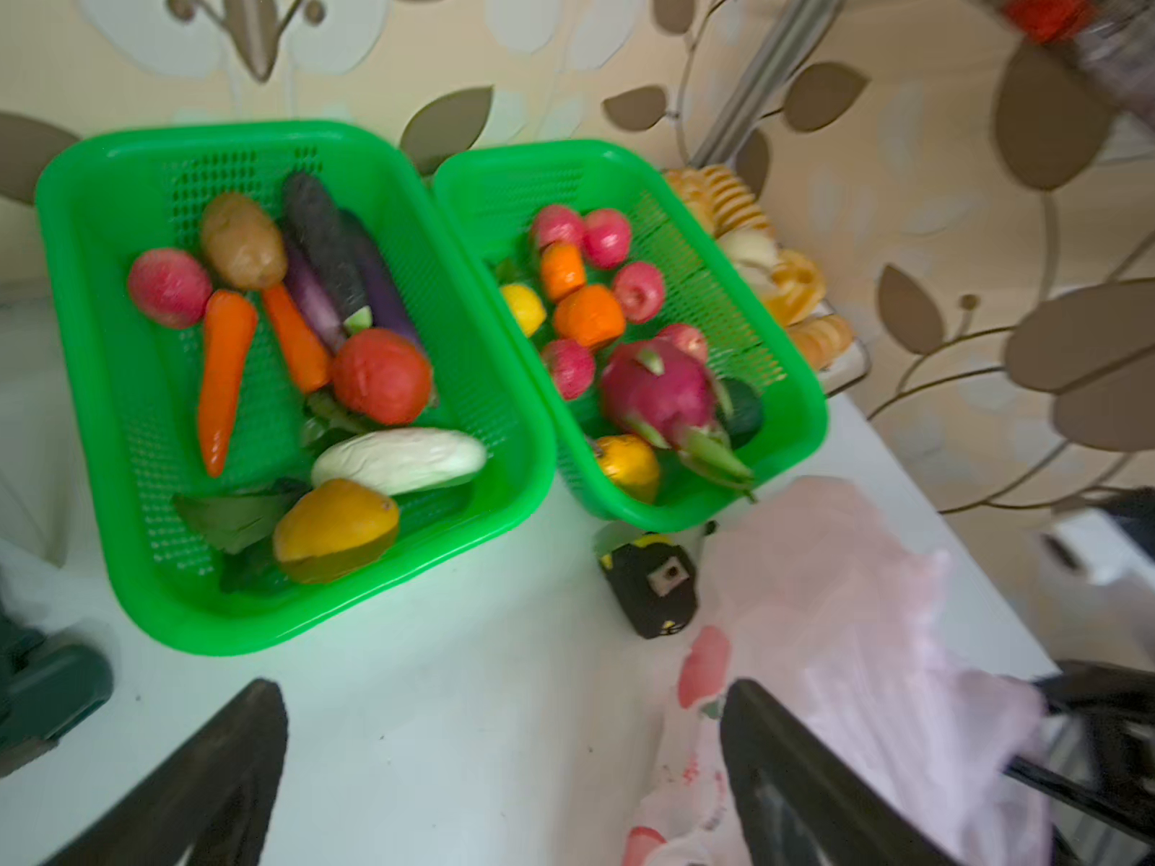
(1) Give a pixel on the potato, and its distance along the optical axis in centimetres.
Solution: (242, 239), 37.5 centimeters
